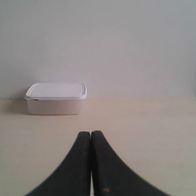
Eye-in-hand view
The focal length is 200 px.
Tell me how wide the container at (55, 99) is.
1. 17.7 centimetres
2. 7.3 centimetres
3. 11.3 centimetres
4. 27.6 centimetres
1

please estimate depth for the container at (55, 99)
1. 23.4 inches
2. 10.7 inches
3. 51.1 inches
1

